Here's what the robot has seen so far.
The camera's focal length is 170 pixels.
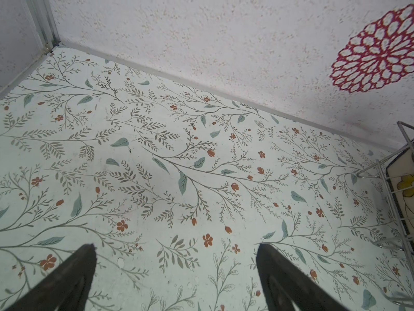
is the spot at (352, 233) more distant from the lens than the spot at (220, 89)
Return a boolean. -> false
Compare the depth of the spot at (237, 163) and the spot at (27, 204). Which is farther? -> The spot at (237, 163), by depth.
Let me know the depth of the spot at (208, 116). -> Around 40.4 cm.
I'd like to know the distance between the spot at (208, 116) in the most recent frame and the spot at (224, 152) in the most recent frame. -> Just about 9.3 cm.
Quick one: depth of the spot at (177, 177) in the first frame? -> 29.9 cm or so.
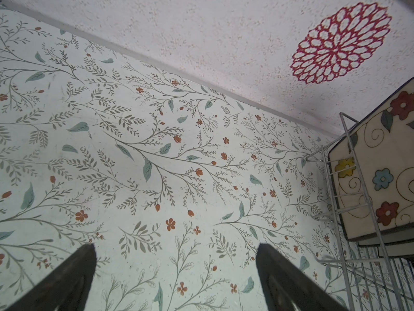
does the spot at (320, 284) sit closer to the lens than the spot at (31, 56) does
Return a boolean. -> false
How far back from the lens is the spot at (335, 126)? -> 66.7 cm.
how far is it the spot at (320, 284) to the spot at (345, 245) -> It comes to 12.4 cm.
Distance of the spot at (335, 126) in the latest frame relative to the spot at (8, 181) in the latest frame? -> My estimate is 83.9 cm.
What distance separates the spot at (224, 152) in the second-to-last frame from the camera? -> That's 36.6 cm.
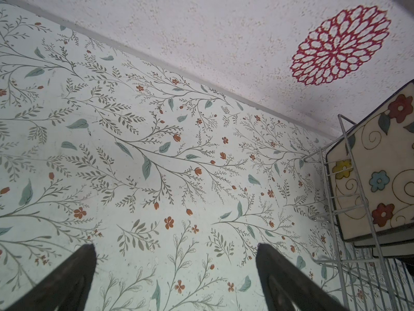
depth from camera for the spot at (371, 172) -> It's about 38.5 cm away.
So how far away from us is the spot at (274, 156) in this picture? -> Around 46.3 cm.
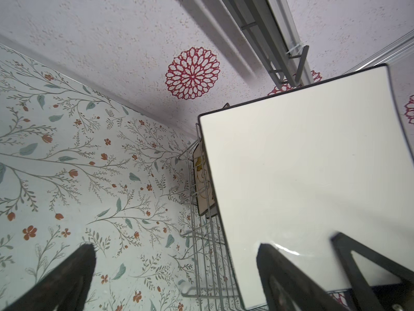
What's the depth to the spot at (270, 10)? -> Around 41.9 cm.
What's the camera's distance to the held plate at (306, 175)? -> 25.7 cm.
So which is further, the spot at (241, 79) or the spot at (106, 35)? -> The spot at (241, 79) is deeper.
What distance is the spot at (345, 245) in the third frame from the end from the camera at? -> 43.3 cm or so.
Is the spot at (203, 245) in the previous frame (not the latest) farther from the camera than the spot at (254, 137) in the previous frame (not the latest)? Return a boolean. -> false
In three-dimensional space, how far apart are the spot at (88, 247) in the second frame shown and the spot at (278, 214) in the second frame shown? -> Around 37.0 cm.
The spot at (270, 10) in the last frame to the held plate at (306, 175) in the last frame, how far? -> Around 36.5 cm, point to point.
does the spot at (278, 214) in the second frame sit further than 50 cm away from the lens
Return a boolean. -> false
